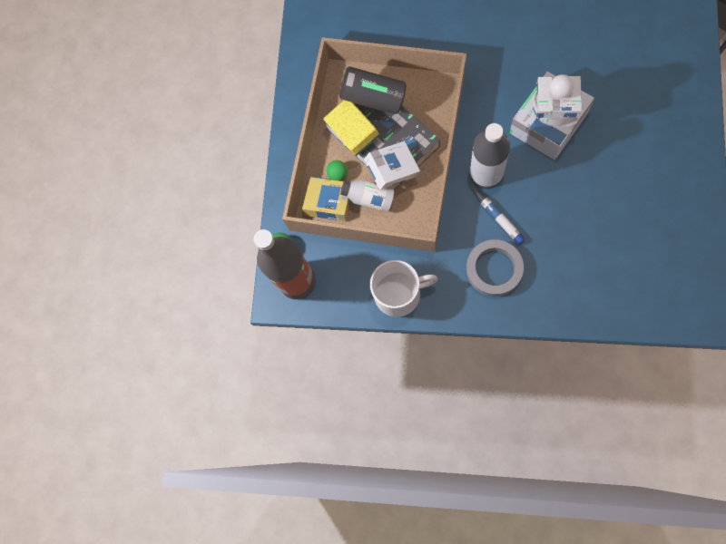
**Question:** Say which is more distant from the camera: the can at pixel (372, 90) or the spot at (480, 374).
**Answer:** The spot at (480, 374).

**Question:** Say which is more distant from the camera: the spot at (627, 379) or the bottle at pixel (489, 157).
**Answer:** The spot at (627, 379).

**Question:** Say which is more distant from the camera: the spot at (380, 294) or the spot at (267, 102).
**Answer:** The spot at (267, 102).

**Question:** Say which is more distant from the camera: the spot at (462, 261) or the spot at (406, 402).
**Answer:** The spot at (406, 402).

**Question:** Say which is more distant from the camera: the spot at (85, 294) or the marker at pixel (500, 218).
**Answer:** The spot at (85, 294).

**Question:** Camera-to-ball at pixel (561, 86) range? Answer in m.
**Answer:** 1.31 metres.

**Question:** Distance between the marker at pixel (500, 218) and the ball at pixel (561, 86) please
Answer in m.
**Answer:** 0.27 metres.

